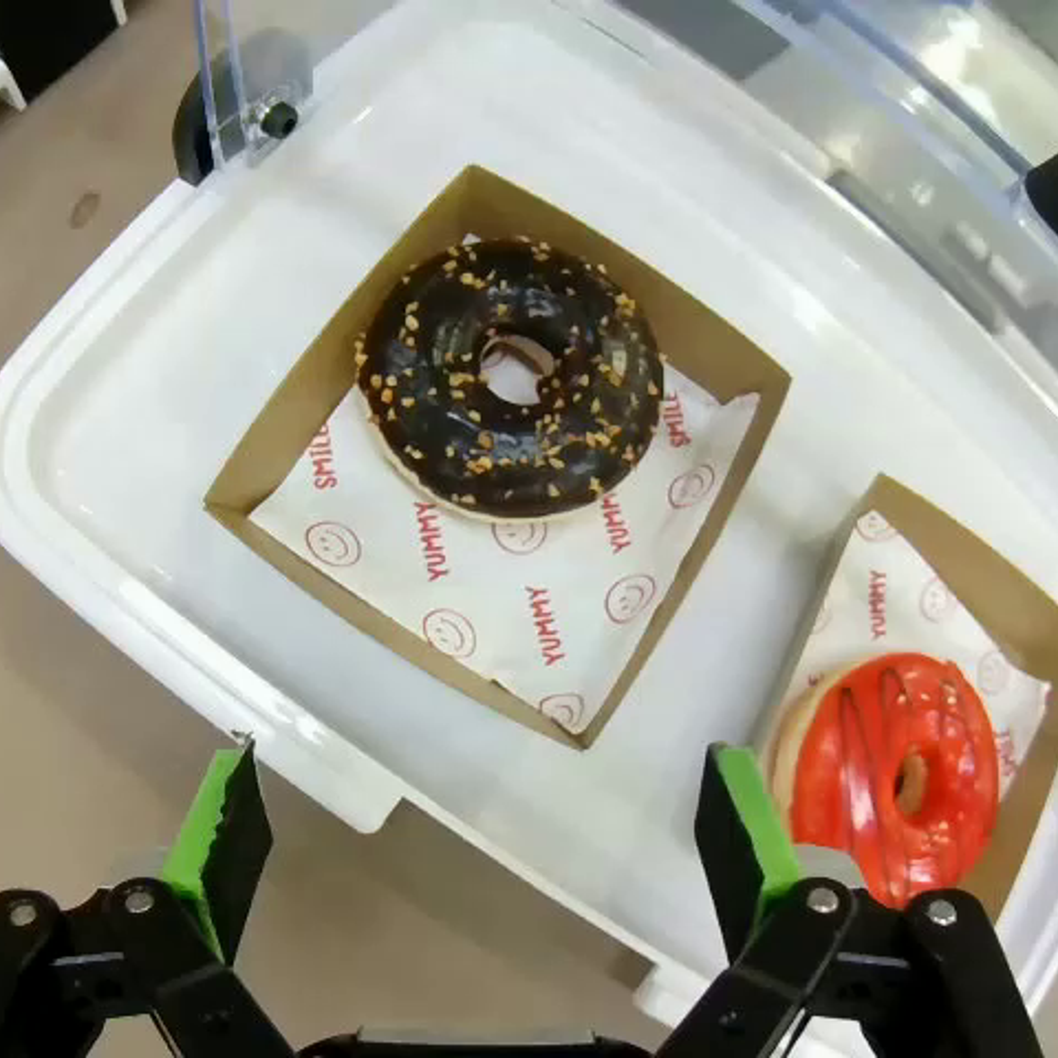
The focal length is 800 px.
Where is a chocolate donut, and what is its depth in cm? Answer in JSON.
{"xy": [494, 457], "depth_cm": 21.9}
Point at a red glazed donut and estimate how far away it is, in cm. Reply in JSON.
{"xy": [887, 754], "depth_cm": 21.9}
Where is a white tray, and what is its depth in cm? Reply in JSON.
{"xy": [113, 417], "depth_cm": 23.5}
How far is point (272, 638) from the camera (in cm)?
23.3
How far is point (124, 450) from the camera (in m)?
0.234
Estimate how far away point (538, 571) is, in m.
0.247
